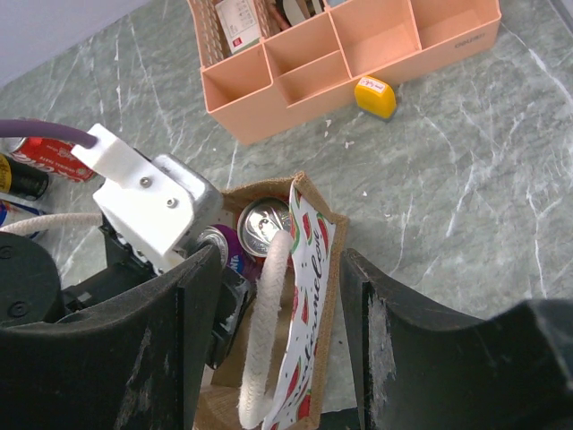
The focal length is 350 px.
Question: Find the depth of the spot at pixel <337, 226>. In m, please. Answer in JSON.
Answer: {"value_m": 0.397}

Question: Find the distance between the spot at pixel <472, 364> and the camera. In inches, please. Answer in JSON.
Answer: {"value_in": 1.9}

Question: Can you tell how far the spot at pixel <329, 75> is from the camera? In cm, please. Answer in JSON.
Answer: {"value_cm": 42.3}

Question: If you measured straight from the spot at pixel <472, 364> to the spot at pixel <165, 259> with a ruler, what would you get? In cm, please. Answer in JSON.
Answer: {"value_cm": 16.5}

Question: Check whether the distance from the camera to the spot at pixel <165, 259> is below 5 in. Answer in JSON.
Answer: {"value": false}

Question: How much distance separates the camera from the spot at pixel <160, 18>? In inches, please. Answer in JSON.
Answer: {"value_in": 24.1}

